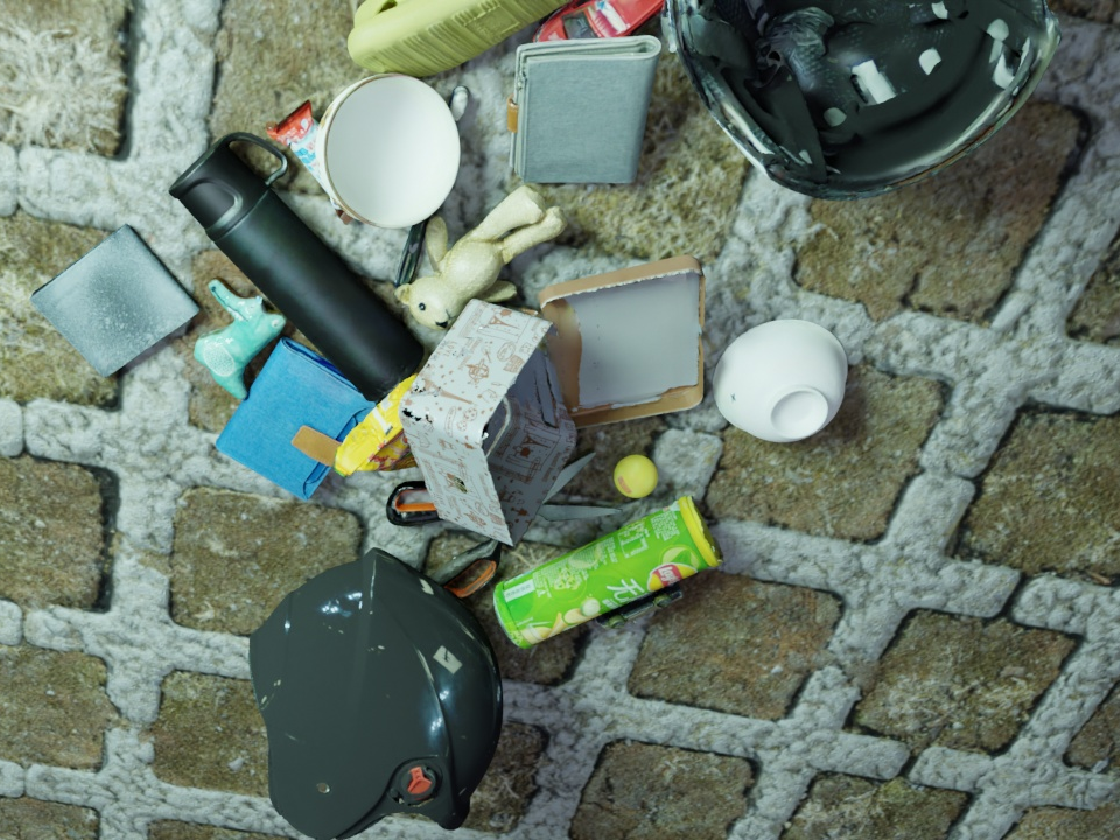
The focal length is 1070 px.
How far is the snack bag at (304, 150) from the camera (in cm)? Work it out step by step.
Endpoints: (302, 103), (346, 224)
Physical size ≈ 10.3 cm
Size in pixels = sqrt((346 - 302)^2 + (224 - 103)^2) = 129 px
Distance from the camera = focal length * physical size / size in pixels = 1070 * 10.3 / 129 = 85.4 cm
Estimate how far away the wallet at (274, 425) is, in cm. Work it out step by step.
Endpoints: (328, 361), (258, 474)
Physical size ≈ 12.1 cm
Size in pixels = sqrt((328 - 258)^2 + (474 - 361)^2) = 133 px
Distance from the camera = focal length * physical size / size in pixels = 1070 * 12.1 / 133 = 97.3 cm
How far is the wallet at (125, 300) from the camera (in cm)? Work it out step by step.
Endpoints: (67, 340), (165, 265)
Physical size ≈ 10.8 cm
Size in pixels = sqrt((165 - 67)^2 + (340 - 265)^2) = 123 px
Distance from the camera = focal length * physical size / size in pixels = 1070 * 10.8 / 123 = 94.0 cm
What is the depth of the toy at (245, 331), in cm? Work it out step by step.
Endpoints: (260, 297), (215, 381)
Physical size ≈ 8.4 cm
Size in pixels = sqrt((260 - 215)^2 + (381 - 297)^2) = 95 px
Distance from the camera = focal length * physical size / size in pixels = 1070 * 8.4 / 95 = 94.6 cm
